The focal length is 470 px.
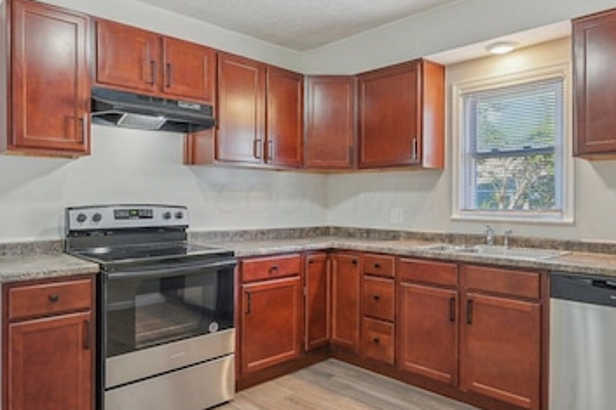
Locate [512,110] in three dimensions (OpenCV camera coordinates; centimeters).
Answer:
(146, -67, 327)

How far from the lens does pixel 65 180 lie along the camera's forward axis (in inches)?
118

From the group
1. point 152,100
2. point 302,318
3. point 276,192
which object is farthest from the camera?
point 276,192

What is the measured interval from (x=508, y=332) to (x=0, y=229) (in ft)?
9.78

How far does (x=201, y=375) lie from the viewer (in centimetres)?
286

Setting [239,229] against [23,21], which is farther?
[239,229]

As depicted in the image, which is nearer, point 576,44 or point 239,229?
point 576,44

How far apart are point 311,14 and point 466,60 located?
48.2 inches

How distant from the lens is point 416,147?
11.2 ft

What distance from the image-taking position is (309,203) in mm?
4417

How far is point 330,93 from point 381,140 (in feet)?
2.10

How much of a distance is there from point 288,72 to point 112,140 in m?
1.47

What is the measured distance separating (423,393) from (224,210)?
6.58 feet

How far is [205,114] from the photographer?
10.4 feet

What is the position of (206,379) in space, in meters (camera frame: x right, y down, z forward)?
(-0.60, 1.05, 2.88)

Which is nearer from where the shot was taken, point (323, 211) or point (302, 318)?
point (302, 318)

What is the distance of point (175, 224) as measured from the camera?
11.4 ft

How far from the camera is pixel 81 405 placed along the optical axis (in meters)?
2.45

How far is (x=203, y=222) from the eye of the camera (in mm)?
3690

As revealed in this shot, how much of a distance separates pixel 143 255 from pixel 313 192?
1.99 m

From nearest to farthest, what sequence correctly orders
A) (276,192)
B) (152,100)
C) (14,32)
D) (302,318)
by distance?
(14,32), (152,100), (302,318), (276,192)

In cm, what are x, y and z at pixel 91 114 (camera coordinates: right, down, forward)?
(-127, -54, 281)

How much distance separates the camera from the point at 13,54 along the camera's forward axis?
2485 millimetres
